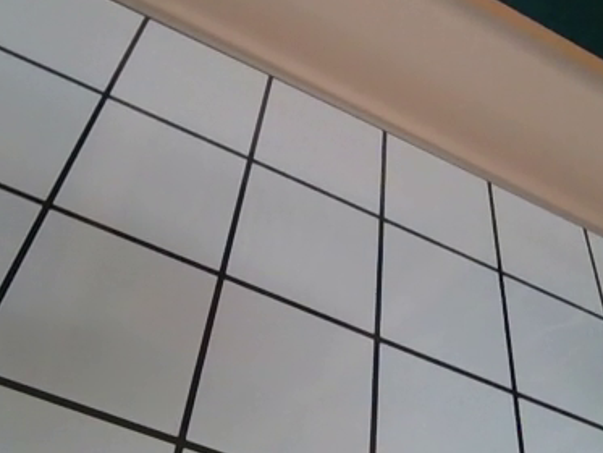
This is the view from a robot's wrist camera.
[request] How much more distant from the viewpoint is point <501, 164> than point <175, 224>? A rough figure will do.
[reply] 20 cm
[request] Which one is farther, camera-wise: point <319, 80> or point <120, 321>?
[reply] Point <319, 80>
[request] Which of point <490, 186> or point <372, 261> is the shorter distance from the camera?
[reply] Point <372, 261>
[request] is point <288, 240> closer than 20 cm to the camera
[reply] No
